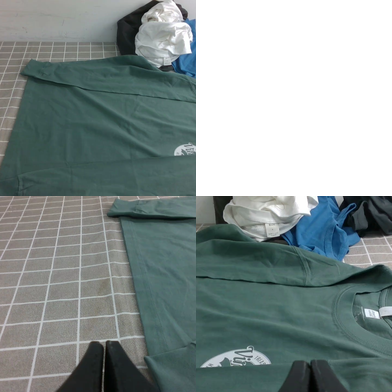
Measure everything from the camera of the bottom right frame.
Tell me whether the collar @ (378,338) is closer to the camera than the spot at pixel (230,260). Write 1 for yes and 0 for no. 1
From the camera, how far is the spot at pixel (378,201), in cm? 52.8 cm
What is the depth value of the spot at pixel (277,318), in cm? 39.9 cm
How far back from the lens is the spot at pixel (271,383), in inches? 12.1 in
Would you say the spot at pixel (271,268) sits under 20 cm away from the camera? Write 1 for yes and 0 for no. 0
